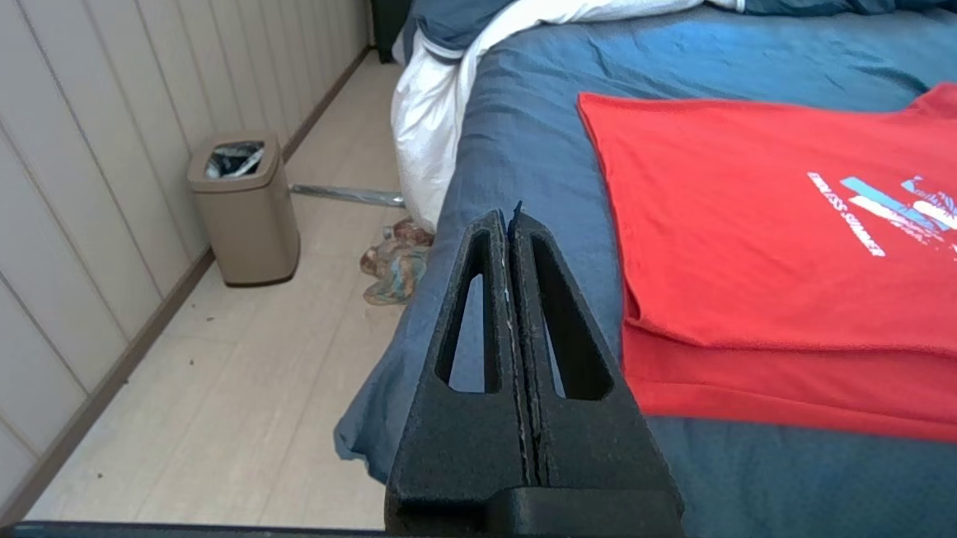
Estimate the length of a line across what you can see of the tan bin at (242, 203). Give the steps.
True size ~ 38.4 cm
Edges: (227, 133), (260, 284)
Apparent size = sqrt((260 - 227)**2 + (284 - 133)**2) = 155 px
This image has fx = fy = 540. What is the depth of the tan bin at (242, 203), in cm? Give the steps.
Depth = focal length * true size / apparent size = 540 * 38.4 / 155 = 133.8 cm
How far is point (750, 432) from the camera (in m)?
0.37
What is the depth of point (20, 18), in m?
0.86
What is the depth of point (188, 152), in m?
1.32
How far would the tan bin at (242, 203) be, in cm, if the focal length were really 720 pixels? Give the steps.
Depth = focal length * true size / apparent size = 720 * 38.4 / 155 = 178.4 cm
